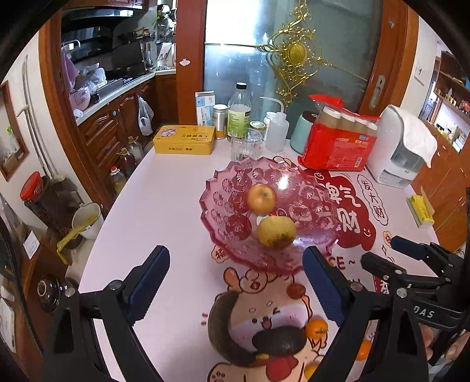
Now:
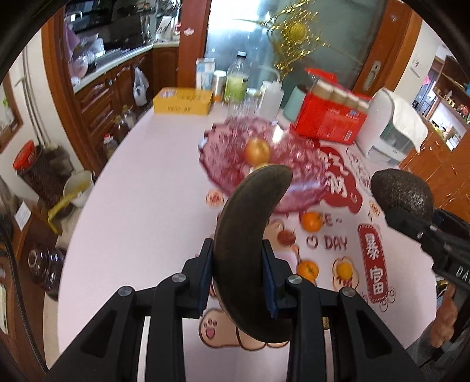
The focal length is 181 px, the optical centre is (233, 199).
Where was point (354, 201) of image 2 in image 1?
[367, 236]
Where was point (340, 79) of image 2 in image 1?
[345, 99]
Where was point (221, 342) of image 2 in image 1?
out of view
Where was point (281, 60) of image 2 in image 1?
[283, 86]
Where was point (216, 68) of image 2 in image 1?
[216, 101]
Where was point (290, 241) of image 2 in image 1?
[300, 295]
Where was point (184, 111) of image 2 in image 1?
[185, 151]
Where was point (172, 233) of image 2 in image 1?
[178, 291]
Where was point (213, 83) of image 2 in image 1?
[215, 118]
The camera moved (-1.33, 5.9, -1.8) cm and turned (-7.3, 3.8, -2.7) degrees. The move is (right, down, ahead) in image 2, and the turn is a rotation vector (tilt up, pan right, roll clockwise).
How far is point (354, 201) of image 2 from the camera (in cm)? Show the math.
In image 1: (367, 236)
Lens distortion: too large to triangulate
Estimated depth ~ 42.5 cm
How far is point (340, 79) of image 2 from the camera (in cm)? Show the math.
In image 1: (345, 99)
Lens distortion: too large to triangulate
Estimated depth ~ 50.9 cm
